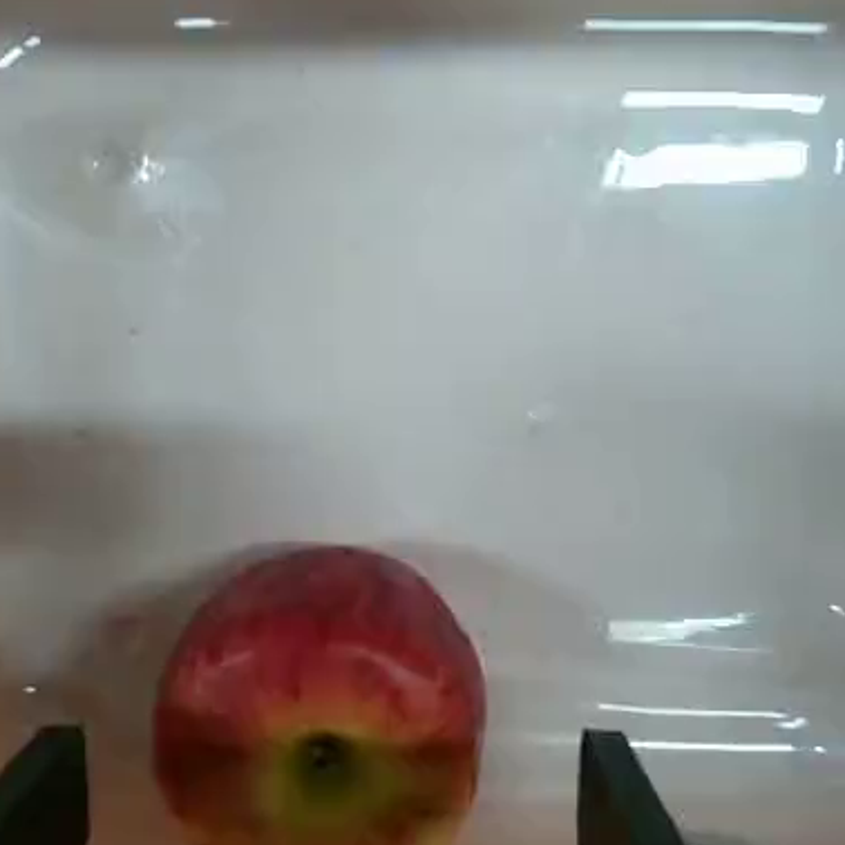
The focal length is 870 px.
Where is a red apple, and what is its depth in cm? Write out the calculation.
Position in the image: (323, 687)
Opposite edges: (155, 726), (481, 726)
Apparent span = 481 − 155 = 326 px
Physical span ≈ 6.3 cm
Depth = focal length × physical span ÷ apparent span = 870 × 6.3 ÷ 326 = 16.8 cm
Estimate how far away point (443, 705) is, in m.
0.161
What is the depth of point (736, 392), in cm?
20.4
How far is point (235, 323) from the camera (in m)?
0.205
